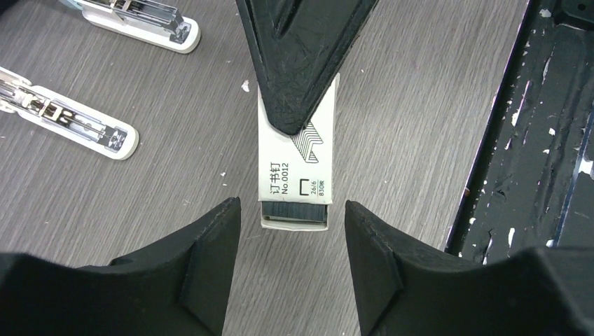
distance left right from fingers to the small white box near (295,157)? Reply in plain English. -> 0.2 centimetres right to line up with the small white box near (295,157).
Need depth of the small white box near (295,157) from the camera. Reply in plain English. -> Roughly 12.4 centimetres.
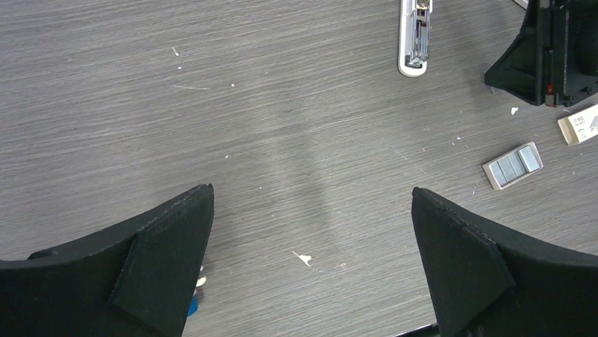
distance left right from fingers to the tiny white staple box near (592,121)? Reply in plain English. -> 30.3 centimetres right to line up with the tiny white staple box near (592,121).
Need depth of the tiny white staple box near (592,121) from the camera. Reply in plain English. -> Roughly 36.2 centimetres.
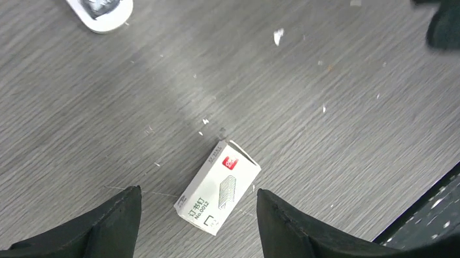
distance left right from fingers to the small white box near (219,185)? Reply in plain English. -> 1.3 centimetres right to line up with the small white box near (219,185).
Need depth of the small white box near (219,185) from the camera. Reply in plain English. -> Roughly 17.8 centimetres.
